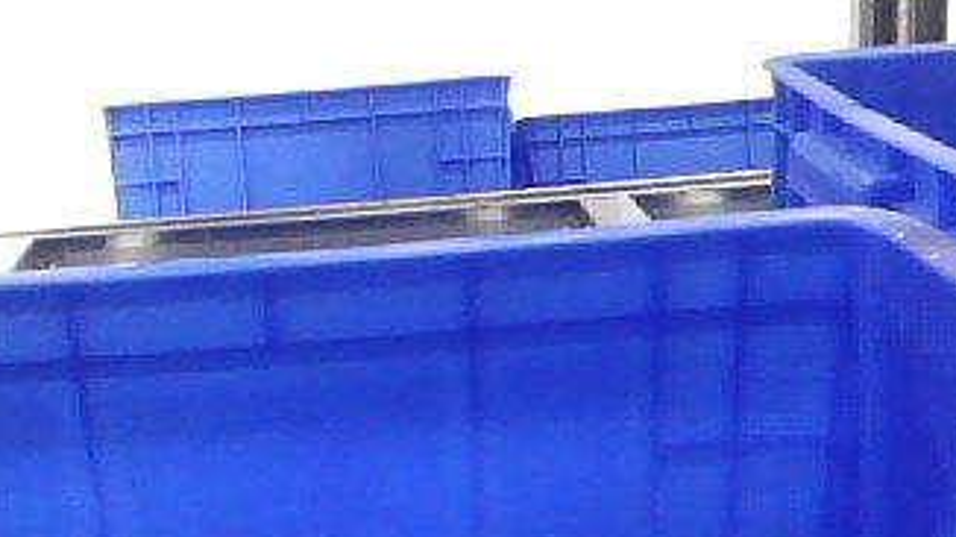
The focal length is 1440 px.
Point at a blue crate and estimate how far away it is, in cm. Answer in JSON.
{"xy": [432, 136], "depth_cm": 156.1}
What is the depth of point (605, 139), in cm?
191.5
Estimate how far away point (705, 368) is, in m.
0.51
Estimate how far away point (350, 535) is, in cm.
53.6
